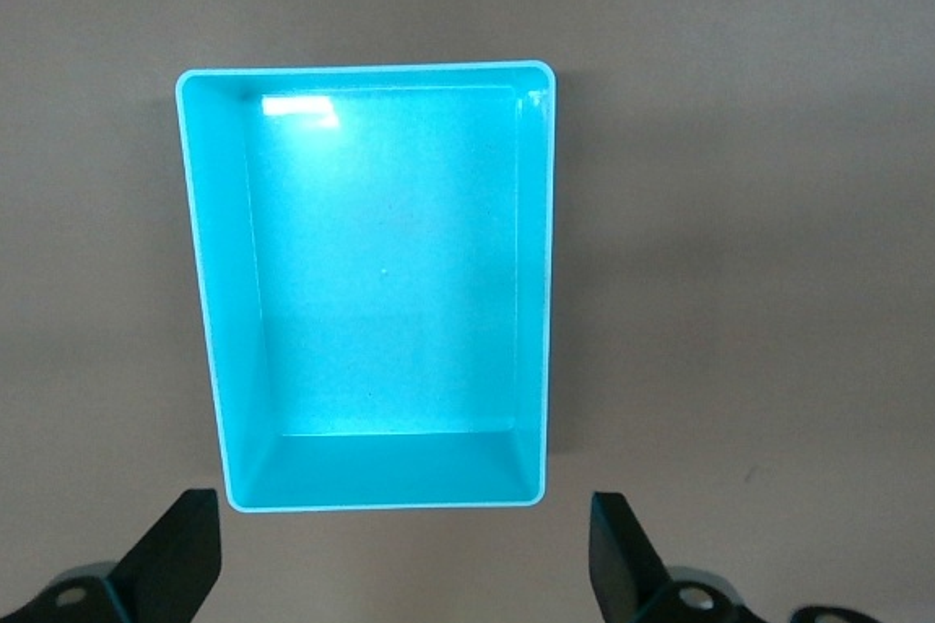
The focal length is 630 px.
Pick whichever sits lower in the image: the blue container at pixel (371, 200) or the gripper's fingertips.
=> the gripper's fingertips
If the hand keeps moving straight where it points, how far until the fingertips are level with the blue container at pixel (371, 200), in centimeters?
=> 36.5
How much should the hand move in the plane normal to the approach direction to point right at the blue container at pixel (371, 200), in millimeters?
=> left: 50, then up: 104
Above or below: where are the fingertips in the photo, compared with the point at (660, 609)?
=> above
